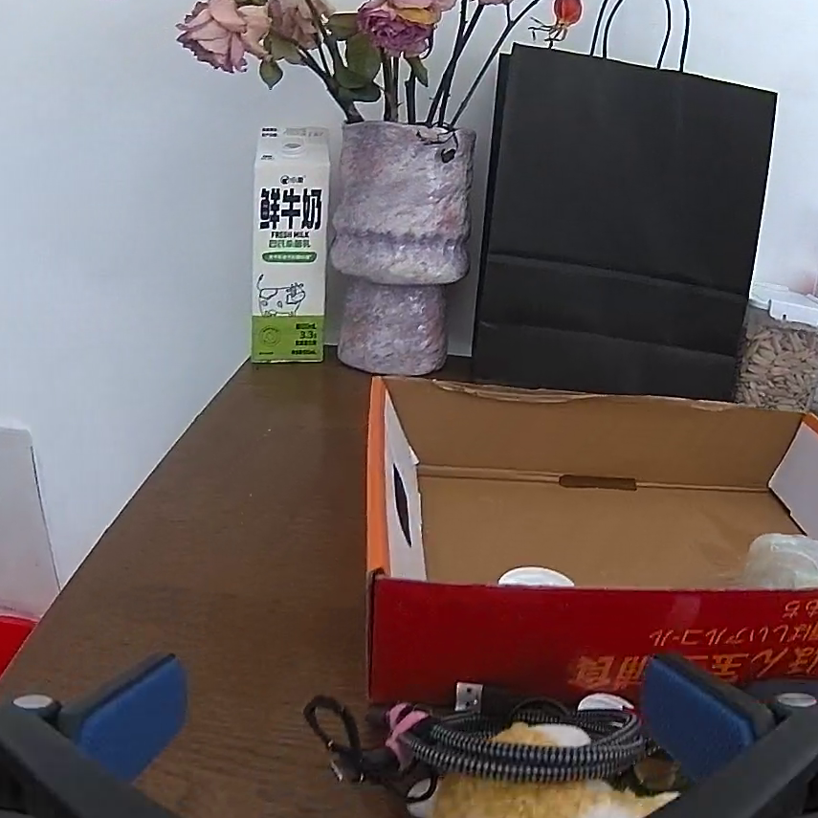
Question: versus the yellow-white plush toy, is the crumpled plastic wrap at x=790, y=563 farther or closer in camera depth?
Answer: farther

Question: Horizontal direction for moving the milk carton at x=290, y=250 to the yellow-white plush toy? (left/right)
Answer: right

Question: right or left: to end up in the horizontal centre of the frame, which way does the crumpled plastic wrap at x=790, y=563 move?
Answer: left

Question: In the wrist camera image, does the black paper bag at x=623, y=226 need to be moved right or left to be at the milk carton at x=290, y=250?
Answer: left

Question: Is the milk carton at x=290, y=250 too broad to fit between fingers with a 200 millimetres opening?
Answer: no

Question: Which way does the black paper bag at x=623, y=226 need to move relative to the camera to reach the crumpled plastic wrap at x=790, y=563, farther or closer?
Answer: closer

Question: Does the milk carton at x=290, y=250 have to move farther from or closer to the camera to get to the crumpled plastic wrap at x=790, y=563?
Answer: closer

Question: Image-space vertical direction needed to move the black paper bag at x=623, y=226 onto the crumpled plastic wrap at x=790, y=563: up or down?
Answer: down

